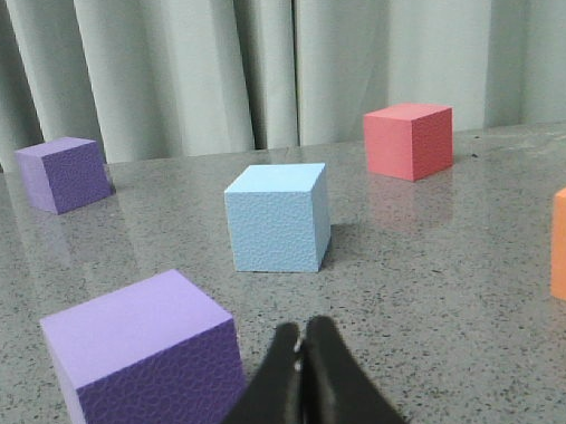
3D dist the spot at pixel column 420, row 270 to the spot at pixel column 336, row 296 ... 60 millimetres
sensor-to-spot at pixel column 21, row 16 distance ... 683 millimetres
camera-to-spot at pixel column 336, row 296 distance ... 341 millimetres
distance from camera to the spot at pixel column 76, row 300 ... 378 millimetres
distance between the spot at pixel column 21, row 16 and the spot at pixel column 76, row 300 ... 461 millimetres
